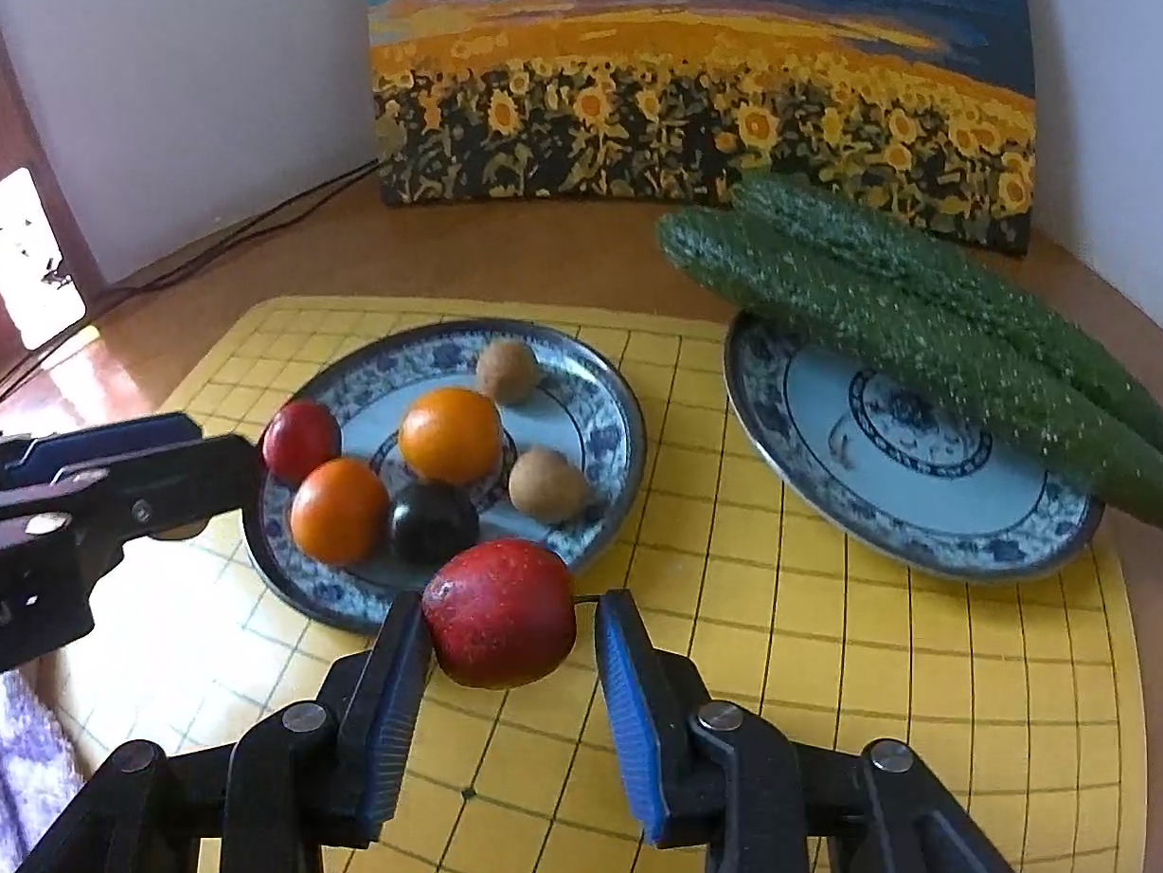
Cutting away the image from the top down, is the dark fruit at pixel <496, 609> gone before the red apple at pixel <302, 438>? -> no
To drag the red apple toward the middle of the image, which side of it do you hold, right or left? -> right
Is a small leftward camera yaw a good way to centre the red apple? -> yes
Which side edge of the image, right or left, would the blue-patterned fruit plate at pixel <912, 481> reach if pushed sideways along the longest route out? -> left
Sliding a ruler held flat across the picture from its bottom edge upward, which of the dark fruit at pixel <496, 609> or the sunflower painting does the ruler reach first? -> the dark fruit
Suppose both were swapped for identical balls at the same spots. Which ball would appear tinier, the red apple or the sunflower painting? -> the sunflower painting
